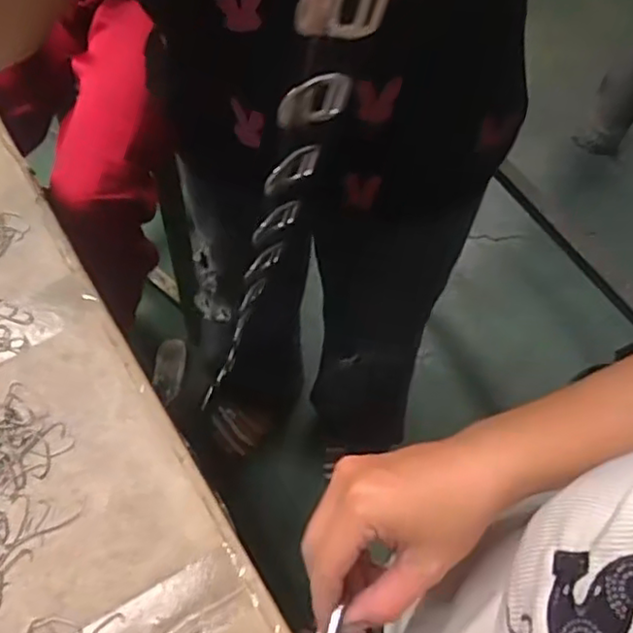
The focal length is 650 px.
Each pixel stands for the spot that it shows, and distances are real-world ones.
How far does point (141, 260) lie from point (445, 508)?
25.79 inches

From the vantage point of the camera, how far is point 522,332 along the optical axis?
5.080 ft

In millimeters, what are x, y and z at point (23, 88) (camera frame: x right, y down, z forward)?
(-392, -304, 829)

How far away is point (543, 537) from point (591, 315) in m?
1.439

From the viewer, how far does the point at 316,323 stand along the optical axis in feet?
4.205

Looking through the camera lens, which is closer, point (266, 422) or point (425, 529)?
point (425, 529)

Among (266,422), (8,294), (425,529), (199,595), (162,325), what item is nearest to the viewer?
(425,529)

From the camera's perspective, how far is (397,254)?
0.724 meters

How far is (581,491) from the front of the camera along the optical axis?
11.63 inches

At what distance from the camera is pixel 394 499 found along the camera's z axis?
1.083 feet

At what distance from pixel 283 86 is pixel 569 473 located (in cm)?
35.3

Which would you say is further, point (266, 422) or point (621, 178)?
point (621, 178)

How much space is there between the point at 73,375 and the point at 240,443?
784 mm

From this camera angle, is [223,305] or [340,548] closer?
[340,548]

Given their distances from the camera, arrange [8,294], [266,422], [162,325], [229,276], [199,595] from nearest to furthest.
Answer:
[199,595], [8,294], [229,276], [266,422], [162,325]

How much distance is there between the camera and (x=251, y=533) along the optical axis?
4.161 ft

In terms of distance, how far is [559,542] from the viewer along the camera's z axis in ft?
0.896

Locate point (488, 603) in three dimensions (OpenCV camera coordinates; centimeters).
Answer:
(8.7, 14.5, 35.3)

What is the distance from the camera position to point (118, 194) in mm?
733

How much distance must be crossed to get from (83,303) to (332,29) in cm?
33.9

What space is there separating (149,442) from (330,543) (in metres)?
0.199

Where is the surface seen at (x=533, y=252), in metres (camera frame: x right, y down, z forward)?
(0.511, -0.153, 1.566)

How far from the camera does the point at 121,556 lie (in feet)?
1.472
